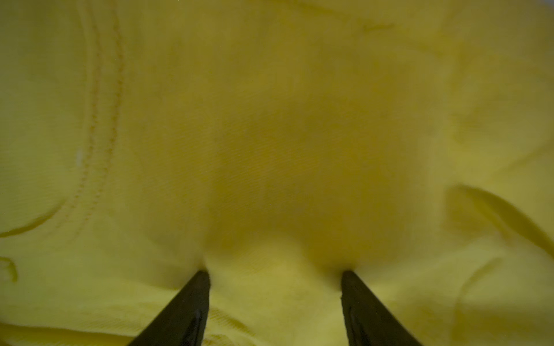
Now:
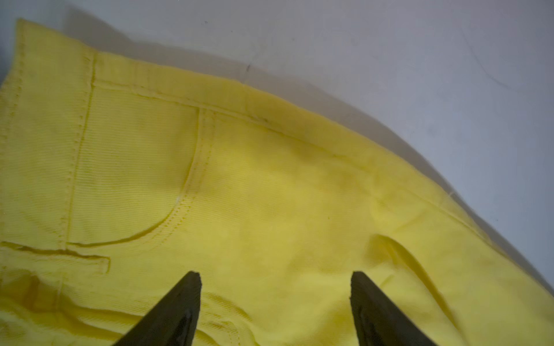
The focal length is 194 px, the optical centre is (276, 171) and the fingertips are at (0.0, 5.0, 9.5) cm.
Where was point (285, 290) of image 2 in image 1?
[301, 289]
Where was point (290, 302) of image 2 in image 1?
[311, 306]
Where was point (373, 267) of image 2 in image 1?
[462, 247]
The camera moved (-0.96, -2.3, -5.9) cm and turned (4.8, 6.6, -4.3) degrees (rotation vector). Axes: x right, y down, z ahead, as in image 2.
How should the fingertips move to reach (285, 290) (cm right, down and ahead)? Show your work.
Match in image 1: (301, 289)
Lens distortion: small, but non-square pixels can throw off triangulation
Depth: about 15.2 cm
Right of the camera: about 0.7 cm
Down from the camera: about 8.7 cm
Offset = (right, down, depth) - fingertips = (0.7, 8.7, 15.2) - (0.0, 5.0, 9.5) = (0.7, 3.7, 5.7) cm
If I closed now, would that point be between the fingertips? no
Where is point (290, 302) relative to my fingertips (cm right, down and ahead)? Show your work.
Match in image 1: (311, 306)
Lens distortion: small, but non-square pixels can throw off triangulation
Depth: about 15.5 cm
Right of the camera: about 1.1 cm
Down from the camera: about 9.8 cm
Offset = (right, down, depth) - fingertips = (1.1, 9.8, 15.5) - (0.0, 5.0, 9.5) = (1.1, 4.8, 6.0) cm
If I closed now, would that point be between the fingertips? no
